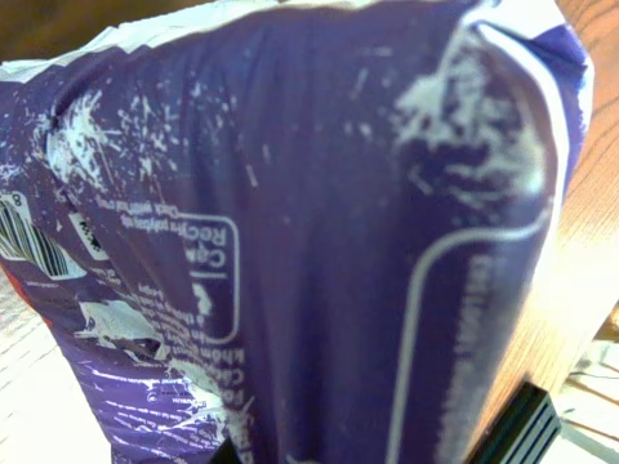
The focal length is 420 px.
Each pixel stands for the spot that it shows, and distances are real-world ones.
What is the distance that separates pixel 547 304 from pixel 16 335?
375 millimetres

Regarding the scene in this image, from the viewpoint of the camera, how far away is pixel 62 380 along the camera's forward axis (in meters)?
0.170

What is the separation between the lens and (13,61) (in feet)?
0.479

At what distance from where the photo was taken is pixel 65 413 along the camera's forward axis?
173 millimetres

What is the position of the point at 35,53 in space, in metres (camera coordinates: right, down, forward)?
(-0.097, -0.063, 0.149)

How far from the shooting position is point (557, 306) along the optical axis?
14.44 inches

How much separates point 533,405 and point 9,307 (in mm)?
395

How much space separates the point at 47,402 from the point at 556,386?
41.7 cm

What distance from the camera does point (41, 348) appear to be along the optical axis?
6.47 inches

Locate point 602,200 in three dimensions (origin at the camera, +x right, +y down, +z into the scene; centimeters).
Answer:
(26.9, -2.9, 37.4)

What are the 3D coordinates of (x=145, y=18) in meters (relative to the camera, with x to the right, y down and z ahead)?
(-0.064, -0.084, 0.164)

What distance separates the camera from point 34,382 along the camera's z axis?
16.5 cm

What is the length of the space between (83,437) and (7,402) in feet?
0.111

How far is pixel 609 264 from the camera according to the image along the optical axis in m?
0.403

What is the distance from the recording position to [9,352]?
0.159 m

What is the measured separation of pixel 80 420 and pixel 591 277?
1.388 ft

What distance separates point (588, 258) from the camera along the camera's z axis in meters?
0.379
